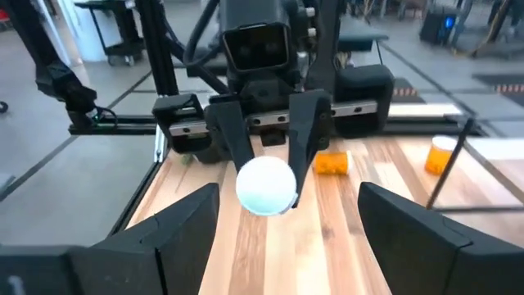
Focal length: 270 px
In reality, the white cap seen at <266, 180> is 3 cm wide.
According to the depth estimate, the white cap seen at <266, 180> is 12 cm from the camera.
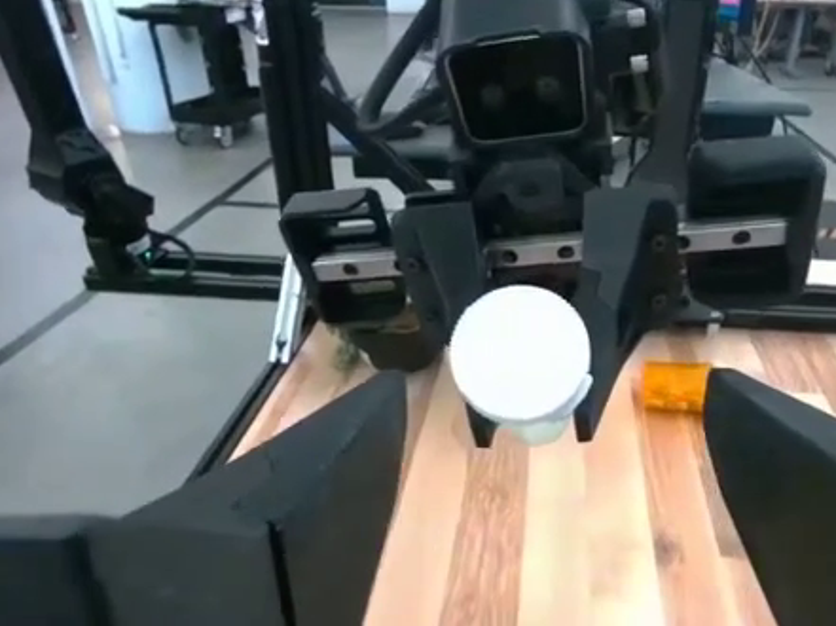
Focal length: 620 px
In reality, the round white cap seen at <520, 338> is 3 cm wide.
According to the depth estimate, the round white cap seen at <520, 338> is 12 cm from the camera.
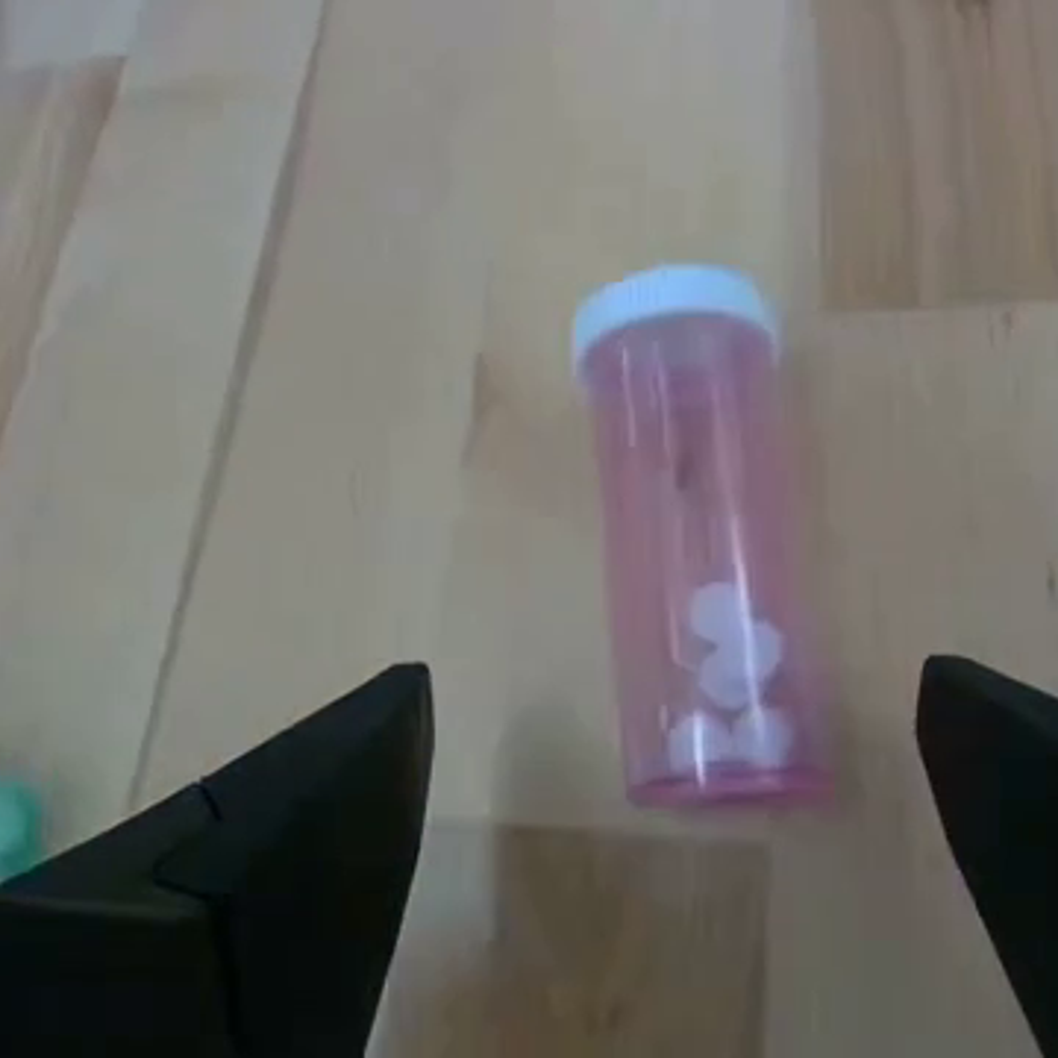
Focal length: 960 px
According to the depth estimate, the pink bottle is 12 cm from the camera.
